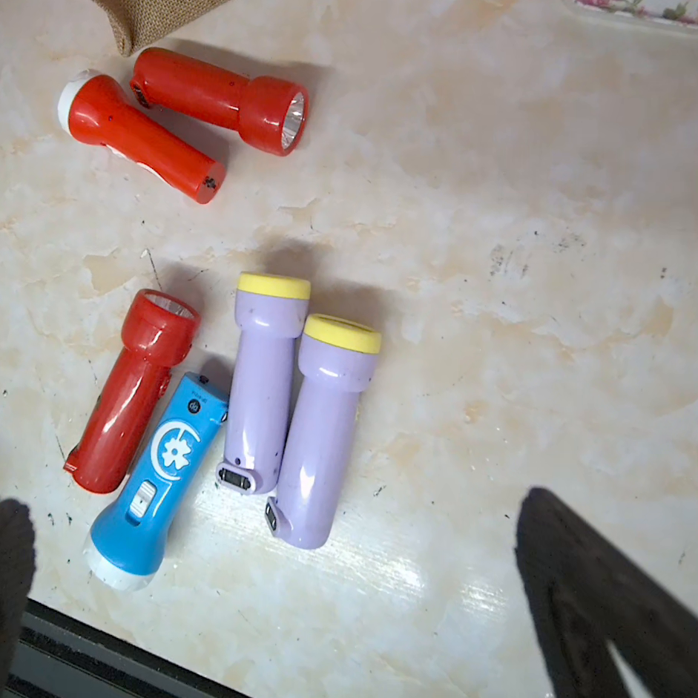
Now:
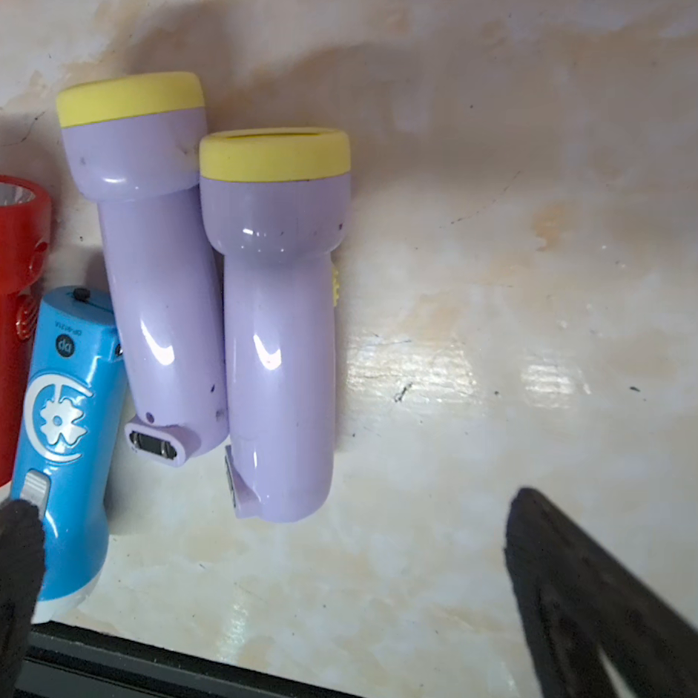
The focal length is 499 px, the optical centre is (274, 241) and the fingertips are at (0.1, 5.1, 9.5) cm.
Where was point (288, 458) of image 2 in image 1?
[315, 503]
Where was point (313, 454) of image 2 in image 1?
[328, 507]
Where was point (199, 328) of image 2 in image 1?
[278, 416]
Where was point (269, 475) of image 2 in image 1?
[301, 513]
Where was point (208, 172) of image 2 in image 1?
[311, 334]
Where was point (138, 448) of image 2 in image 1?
[222, 480]
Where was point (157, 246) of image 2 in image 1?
[269, 364]
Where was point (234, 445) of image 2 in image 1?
[279, 494]
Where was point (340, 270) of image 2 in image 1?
[360, 405]
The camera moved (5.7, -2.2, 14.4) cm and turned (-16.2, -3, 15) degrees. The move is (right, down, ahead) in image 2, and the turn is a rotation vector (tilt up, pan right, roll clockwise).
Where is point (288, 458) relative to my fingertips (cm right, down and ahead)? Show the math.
Match in image 1: (315, 503)
Lens distortion: small, but non-square pixels can throw off triangulation
Estimated depth ~ 16.0 cm
Right of the camera ~ 0.5 cm
Down from the camera ~ 6.5 cm
Offset = (right, down, depth) - fingertips = (0.5, 6.5, 16.0) - (0.1, 5.1, 9.5) = (0.4, 1.4, 6.5) cm
Between the fingers? no
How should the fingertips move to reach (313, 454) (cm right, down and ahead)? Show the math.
Match in image 1: (328, 507)
Lens distortion: small, but non-square pixels can throw off triangulation
Estimated depth ~ 16.1 cm
Right of the camera ~ 1.3 cm
Down from the camera ~ 6.4 cm
Offset = (right, down, depth) - fingertips = (1.3, 6.4, 16.1) - (0.1, 5.1, 9.5) = (1.2, 1.3, 6.6) cm
Between the fingers? no
